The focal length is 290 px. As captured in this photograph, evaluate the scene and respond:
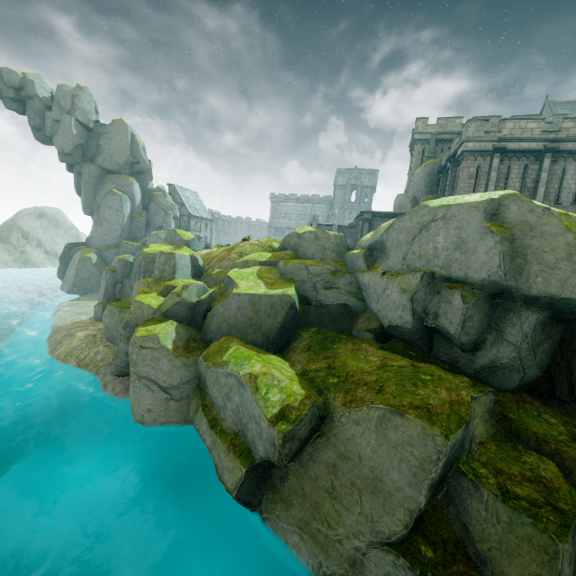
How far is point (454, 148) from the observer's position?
23469mm

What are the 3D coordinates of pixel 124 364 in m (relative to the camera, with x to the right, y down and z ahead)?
(-8.56, 3.99, 15.09)

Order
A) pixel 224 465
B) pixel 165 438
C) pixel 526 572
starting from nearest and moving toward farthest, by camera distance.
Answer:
1. pixel 526 572
2. pixel 224 465
3. pixel 165 438

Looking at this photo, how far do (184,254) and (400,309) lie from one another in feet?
46.4

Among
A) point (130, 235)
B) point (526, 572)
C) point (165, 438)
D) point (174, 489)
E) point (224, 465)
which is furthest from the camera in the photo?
point (130, 235)

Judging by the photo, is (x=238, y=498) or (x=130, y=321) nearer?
(x=238, y=498)

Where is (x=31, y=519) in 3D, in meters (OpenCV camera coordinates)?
(-9.62, 8.71, 10.82)

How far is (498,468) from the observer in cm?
746

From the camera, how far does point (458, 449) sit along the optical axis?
7.39m

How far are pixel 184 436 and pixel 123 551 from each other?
4.24 metres

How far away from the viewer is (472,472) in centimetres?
722

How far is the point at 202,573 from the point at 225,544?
101 cm

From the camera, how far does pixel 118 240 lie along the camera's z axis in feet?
136

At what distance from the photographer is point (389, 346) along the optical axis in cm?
1210

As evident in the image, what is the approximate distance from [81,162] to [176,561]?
49.8 meters

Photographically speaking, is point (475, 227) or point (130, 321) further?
point (130, 321)

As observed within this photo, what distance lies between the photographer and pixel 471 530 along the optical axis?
686 centimetres

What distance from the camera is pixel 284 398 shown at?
867cm

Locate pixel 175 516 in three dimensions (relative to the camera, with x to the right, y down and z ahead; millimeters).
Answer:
(-3994, 8132, 10266)

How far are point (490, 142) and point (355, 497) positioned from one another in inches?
928

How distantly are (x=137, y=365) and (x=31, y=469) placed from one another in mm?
6134

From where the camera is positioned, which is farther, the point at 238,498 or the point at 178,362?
the point at 178,362

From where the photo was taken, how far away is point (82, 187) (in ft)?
139
